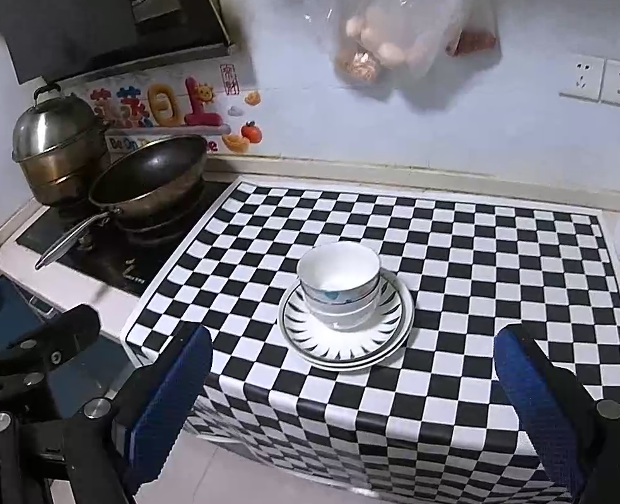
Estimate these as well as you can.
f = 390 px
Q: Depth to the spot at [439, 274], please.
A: Looks like 64.3 cm.
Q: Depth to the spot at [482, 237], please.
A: Looks like 69.1 cm.
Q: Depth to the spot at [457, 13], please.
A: Looks like 49.7 cm.
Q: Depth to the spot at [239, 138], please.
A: Looks like 96.4 cm.
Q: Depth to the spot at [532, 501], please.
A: Looks like 49.3 cm.
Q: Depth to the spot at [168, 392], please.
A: Looks like 9.5 cm.
